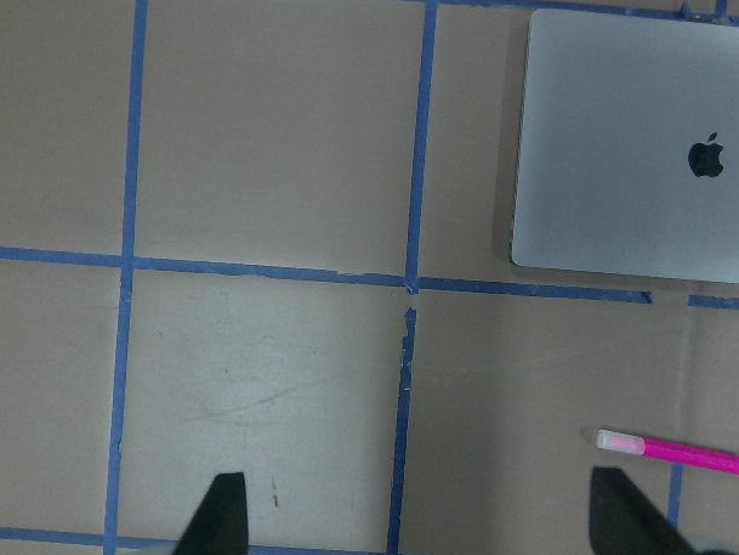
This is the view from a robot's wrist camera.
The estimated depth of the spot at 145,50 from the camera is 46.5 centimetres.
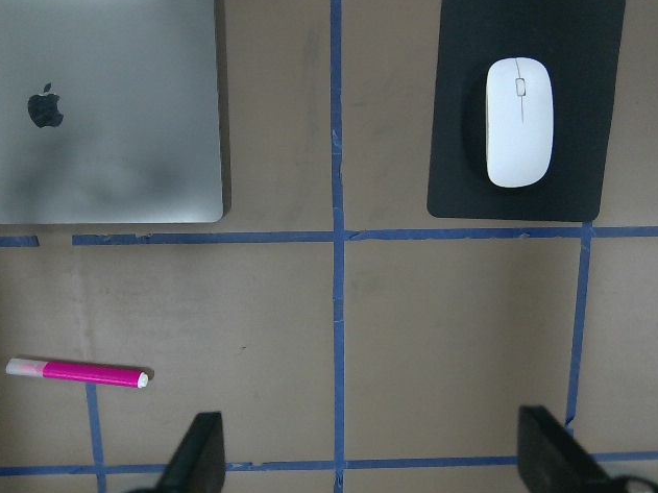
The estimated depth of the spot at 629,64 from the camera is 43.0 centimetres.
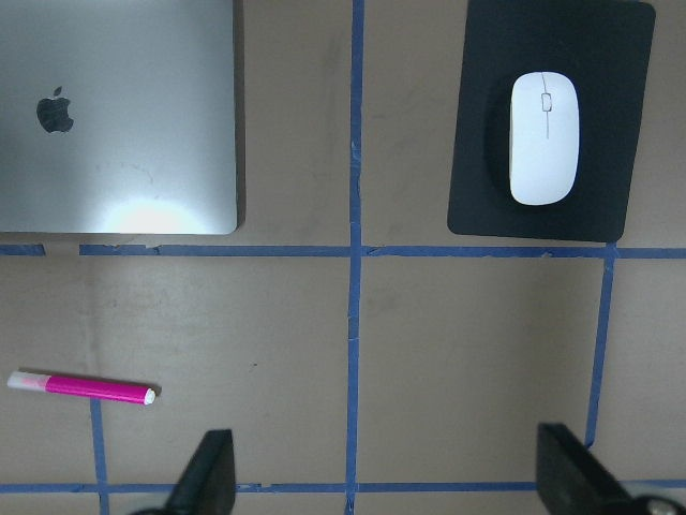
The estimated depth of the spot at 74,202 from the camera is 43.6 centimetres.
